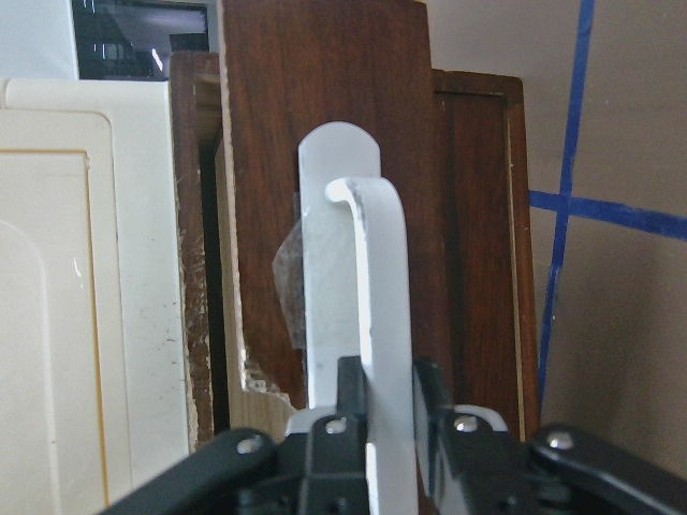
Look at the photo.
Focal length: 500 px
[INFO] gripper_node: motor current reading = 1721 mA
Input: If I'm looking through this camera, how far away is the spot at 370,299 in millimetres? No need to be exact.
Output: 142 millimeters from the camera.
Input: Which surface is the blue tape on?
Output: The blue tape is on the brownish-grey surface at the right.
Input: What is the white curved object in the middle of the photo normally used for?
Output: pulling something open
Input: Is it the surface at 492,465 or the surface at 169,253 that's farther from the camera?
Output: The more distant is the surface at 169,253.
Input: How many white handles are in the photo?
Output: There is one white handle.
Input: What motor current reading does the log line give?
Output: 1721 mA
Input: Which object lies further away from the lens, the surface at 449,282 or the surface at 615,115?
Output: The surface at 449,282 is deeper.
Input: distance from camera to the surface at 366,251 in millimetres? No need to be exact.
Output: About 143 millimeters from the camera.
